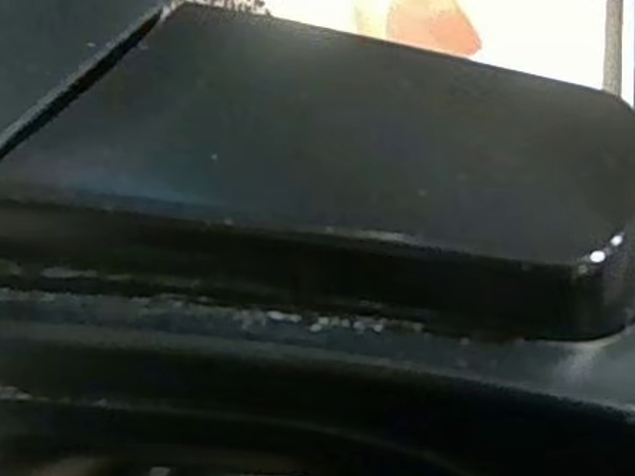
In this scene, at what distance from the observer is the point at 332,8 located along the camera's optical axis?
283mm

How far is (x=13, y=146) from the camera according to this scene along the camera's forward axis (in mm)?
66

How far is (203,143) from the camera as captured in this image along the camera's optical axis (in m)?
0.068

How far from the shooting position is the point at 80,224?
6.3cm

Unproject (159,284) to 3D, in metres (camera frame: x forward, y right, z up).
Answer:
(0.064, -0.010, -0.003)

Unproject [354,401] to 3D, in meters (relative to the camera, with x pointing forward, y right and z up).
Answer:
(0.061, 0.003, -0.010)

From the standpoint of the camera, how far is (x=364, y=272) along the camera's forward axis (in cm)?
6.1

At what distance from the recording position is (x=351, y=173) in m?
0.065

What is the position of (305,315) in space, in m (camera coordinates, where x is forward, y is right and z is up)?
(0.063, -0.001, -0.005)

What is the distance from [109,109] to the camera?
7.0 cm

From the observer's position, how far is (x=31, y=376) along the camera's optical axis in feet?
0.213

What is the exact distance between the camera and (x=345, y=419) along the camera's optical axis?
6.2cm
